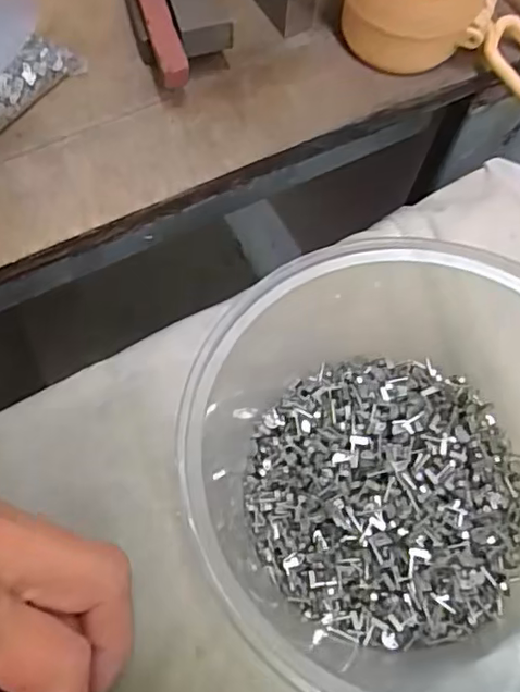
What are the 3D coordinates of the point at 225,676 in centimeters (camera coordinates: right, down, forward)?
(-1.2, 11.2, 22.8)

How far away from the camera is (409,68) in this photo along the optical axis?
302 mm

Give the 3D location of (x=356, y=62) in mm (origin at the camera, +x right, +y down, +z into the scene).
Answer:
(46, -137, 310)

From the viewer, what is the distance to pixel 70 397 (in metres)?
0.275

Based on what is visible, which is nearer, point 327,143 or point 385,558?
point 385,558

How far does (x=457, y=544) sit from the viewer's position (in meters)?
0.232

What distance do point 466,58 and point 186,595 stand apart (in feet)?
0.886

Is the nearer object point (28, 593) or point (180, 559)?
point (28, 593)

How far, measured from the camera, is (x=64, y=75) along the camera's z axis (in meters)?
0.296

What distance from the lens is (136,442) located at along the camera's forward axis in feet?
0.853

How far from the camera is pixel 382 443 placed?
241 mm

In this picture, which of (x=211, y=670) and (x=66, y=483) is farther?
(x=66, y=483)

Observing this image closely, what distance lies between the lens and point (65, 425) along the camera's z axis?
26.8cm

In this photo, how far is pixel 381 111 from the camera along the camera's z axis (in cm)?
29.9

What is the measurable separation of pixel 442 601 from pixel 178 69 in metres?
0.230

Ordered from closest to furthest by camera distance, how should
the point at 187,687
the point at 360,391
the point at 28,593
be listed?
1. the point at 28,593
2. the point at 187,687
3. the point at 360,391

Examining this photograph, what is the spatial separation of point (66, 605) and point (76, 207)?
158 millimetres

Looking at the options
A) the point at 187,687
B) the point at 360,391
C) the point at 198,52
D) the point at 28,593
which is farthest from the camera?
the point at 198,52

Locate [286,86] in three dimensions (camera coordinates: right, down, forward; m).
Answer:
(0.013, -0.122, 0.301)

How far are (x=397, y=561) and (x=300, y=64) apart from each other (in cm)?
22.5

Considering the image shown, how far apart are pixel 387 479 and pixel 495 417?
52 millimetres

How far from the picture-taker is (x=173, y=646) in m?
0.231

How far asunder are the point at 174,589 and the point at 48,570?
61 mm
